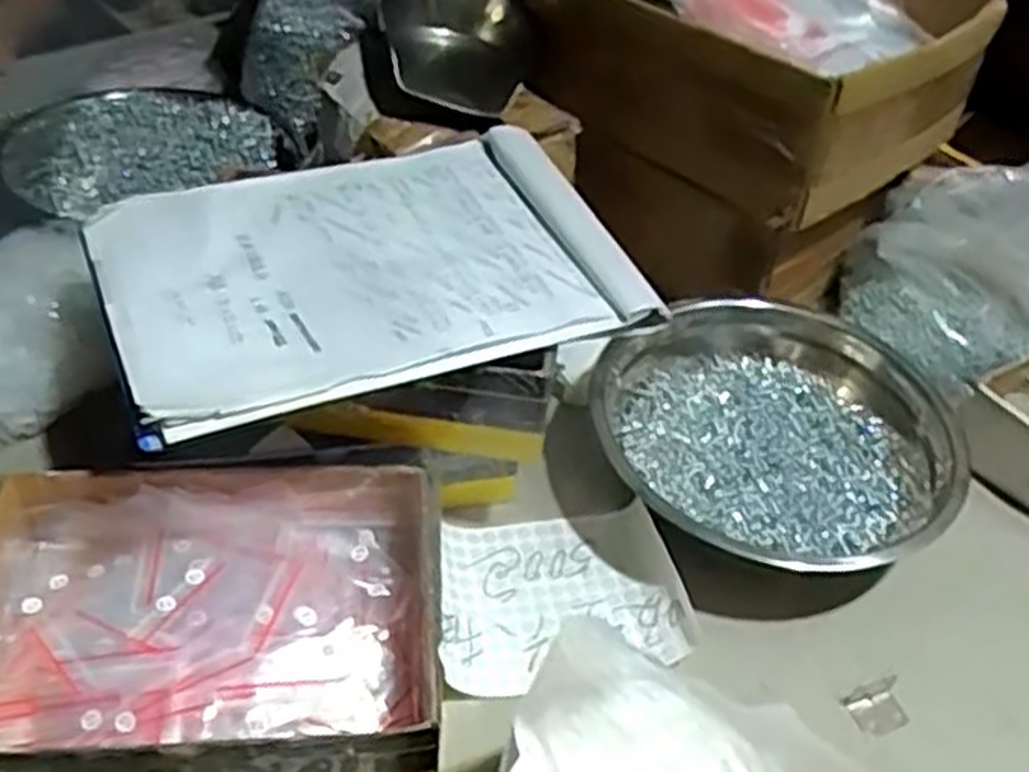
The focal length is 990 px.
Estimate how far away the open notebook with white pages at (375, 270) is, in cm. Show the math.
Edge pixels: (110, 333), (591, 208)
Real size ≈ 30.9 cm
Size in the image = √((591 − 110)² + (333 − 208)²) = 497 px
Depth = focal length × real size / size in the image = 990 × 30.9 / 497 = 61.6 cm
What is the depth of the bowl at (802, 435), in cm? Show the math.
Edge pixels: (588, 384), (967, 486)
Real size ≈ 27.0 cm
Size in the image = √((967 − 588)² + (486 − 384)²) = 392 px
Depth = focal length × real size / size in the image = 990 × 27.0 / 392 = 68.2 cm
